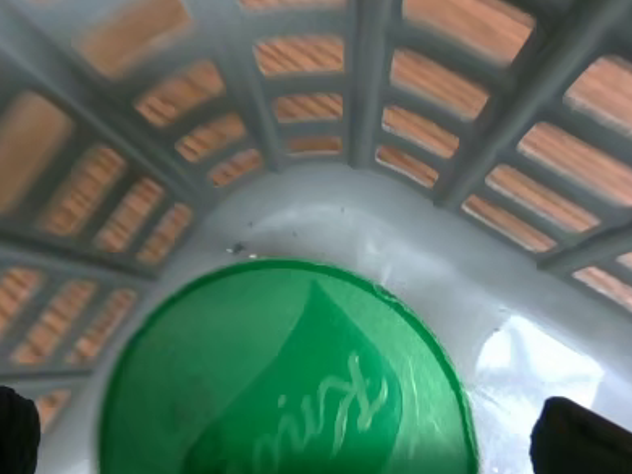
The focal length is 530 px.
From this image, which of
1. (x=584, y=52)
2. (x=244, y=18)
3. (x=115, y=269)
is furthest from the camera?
(x=115, y=269)

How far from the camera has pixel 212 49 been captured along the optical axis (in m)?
0.11

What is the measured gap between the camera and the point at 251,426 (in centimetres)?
9.0

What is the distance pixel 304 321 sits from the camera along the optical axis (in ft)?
0.30

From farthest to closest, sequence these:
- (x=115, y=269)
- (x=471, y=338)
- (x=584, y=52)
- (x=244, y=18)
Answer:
(x=471, y=338)
(x=115, y=269)
(x=244, y=18)
(x=584, y=52)

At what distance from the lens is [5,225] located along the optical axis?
9.9cm

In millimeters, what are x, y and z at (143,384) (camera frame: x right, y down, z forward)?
(-32, 27, 94)

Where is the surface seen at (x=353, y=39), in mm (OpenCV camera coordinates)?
(7, -40, 106)

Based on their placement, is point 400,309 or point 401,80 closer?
point 400,309

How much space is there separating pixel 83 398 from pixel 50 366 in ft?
0.09

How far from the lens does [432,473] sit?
0.284 ft

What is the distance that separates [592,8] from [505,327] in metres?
0.12

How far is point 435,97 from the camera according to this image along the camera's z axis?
113 mm

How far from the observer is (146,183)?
132 mm

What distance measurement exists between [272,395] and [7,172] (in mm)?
63

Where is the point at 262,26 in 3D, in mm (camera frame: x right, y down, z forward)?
(-11, -42, 105)

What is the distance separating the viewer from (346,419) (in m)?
0.09

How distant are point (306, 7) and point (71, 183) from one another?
0.06 meters

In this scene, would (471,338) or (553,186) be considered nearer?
(553,186)

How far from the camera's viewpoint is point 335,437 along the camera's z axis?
8.8cm

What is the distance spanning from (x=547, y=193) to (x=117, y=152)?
0.318 feet

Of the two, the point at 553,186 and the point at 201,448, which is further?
the point at 553,186

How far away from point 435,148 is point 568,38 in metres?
0.06
